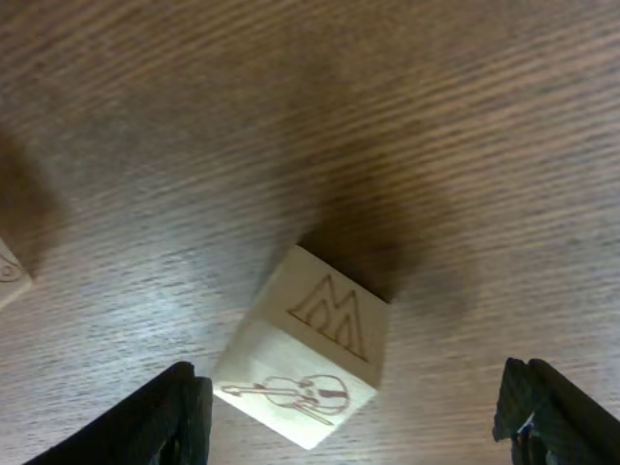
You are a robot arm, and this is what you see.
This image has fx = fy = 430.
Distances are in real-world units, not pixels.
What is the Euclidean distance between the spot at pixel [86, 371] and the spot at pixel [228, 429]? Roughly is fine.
I get 6 cm.
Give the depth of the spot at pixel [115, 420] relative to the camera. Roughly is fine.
Maybe 7 cm.
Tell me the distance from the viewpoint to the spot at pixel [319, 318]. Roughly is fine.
The camera is 9 cm from the spot at pixel [319, 318].
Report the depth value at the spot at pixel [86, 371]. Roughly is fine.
Estimated at 16 cm.
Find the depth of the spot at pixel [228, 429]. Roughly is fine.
16 cm, roughly.
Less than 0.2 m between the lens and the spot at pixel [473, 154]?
Yes
